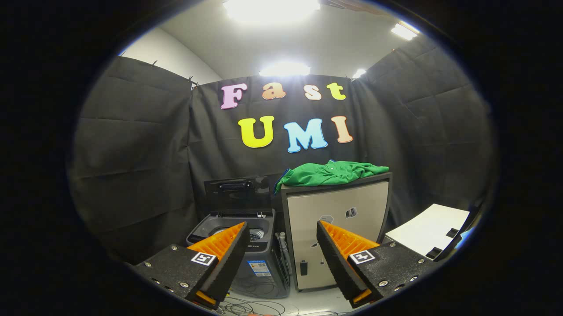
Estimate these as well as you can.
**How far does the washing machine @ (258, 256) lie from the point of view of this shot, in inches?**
14.8

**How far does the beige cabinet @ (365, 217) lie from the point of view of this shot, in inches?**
15.1

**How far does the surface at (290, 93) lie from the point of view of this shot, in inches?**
48.8

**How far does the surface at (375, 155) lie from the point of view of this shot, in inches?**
42.7

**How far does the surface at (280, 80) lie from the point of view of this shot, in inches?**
48.8

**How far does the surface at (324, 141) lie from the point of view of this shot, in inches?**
47.4

